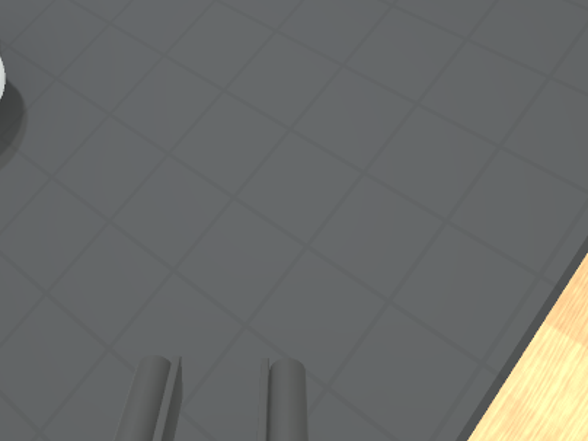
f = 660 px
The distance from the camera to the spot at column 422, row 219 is 16.1 cm.
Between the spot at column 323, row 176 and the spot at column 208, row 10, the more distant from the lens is the spot at column 208, row 10.
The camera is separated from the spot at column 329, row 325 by 15.5 cm.
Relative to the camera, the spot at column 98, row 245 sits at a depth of 17.4 cm.
